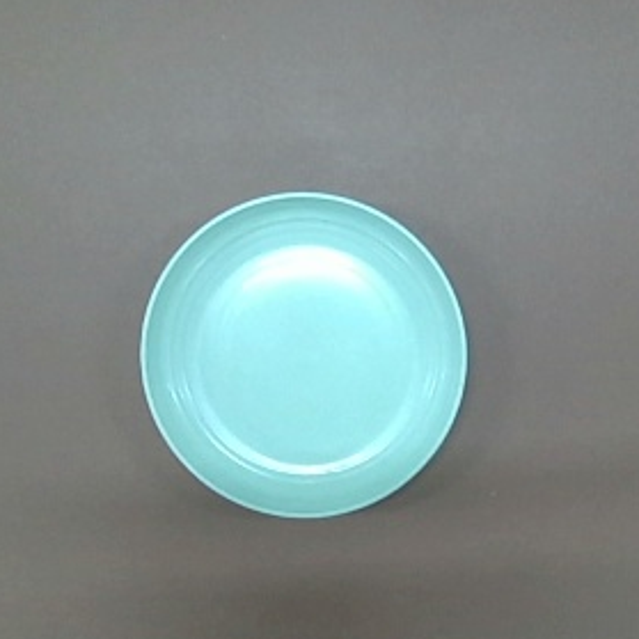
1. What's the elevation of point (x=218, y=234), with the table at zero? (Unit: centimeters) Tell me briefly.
Its height is 2 centimetres.
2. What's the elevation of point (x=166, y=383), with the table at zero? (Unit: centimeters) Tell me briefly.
Its height is 2 centimetres.
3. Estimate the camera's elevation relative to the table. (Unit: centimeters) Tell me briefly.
The camera is at 56 centimetres.
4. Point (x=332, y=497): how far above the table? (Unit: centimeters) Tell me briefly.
Its height is 2 centimetres.
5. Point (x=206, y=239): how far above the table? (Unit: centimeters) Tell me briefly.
Its height is 2 centimetres.
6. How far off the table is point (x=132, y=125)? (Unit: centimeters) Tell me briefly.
It's 0 centimetres up.
